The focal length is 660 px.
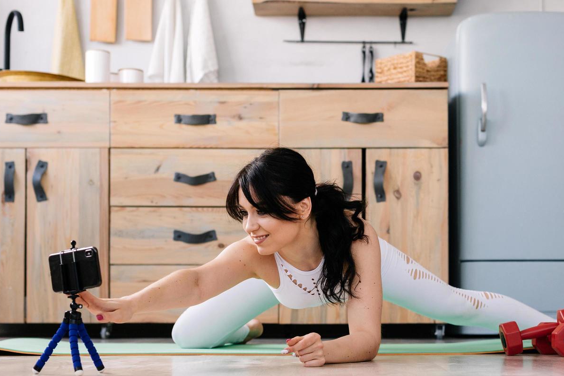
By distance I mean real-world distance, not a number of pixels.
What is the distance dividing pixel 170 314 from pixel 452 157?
143 cm

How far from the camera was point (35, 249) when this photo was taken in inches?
111

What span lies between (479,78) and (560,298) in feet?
3.32

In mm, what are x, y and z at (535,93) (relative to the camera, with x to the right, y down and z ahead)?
(1111, -412, 2872)

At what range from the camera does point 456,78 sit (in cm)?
295

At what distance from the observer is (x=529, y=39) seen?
289 cm

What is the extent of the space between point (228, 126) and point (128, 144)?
439 millimetres

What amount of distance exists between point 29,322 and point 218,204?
96 centimetres

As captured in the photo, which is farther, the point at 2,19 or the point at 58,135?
the point at 2,19

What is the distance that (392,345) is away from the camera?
7.09ft

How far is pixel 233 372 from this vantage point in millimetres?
1425

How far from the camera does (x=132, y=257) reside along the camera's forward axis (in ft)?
9.17

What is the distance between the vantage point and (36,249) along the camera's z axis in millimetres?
2825

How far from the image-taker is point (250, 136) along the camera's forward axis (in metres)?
2.83

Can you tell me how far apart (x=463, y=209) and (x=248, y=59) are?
1.37 meters

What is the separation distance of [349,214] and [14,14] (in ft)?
7.46

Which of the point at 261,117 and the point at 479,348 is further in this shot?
the point at 261,117

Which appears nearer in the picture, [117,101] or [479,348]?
[479,348]

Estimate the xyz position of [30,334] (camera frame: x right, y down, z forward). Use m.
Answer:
(-1.18, 0.68, 3.06)

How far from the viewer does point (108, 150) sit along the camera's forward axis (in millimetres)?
2845

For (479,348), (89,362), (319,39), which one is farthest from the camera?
(319,39)

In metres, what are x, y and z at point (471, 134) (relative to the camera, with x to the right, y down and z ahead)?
(0.82, -0.23, 2.86)

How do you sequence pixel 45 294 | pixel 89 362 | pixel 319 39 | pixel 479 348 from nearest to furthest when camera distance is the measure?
pixel 89 362 < pixel 479 348 < pixel 45 294 < pixel 319 39
